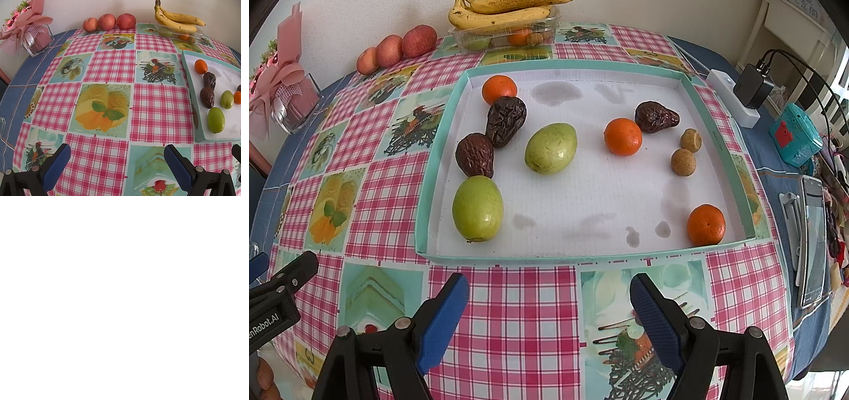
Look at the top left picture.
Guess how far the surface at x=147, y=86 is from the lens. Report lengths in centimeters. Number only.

24.1

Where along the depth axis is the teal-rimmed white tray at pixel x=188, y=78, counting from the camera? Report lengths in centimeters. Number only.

22.4

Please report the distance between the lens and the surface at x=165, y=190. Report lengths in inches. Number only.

5.0

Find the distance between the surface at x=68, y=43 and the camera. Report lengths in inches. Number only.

15.4

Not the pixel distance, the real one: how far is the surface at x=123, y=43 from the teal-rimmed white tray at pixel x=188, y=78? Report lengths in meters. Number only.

0.220

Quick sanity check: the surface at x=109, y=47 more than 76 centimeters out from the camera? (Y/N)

N

